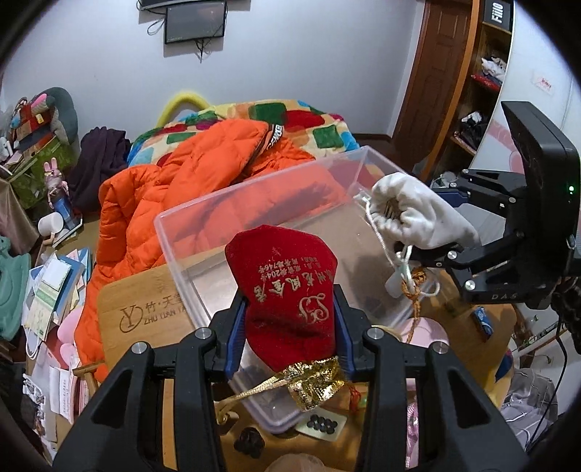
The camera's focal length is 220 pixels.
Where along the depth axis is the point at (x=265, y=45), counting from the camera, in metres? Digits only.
1.179
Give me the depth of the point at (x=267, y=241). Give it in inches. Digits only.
4.0
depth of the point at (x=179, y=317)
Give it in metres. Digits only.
0.171
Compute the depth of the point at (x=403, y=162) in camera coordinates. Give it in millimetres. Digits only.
2028
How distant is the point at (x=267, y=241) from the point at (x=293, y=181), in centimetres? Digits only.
12.5
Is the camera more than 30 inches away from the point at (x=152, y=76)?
yes
